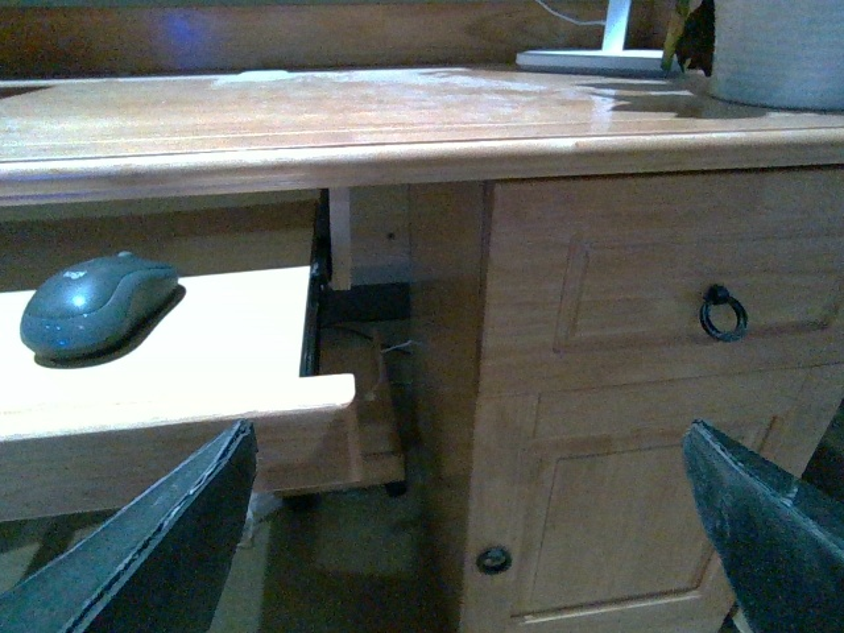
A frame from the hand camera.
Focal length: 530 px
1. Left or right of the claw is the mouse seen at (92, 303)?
left
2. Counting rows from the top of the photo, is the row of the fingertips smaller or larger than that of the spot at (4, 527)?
Smaller.
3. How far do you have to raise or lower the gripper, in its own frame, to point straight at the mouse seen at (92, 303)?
Down 5.3 centimeters.
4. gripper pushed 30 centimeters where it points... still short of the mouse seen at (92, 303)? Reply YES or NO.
NO.
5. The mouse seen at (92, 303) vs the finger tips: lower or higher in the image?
Higher.
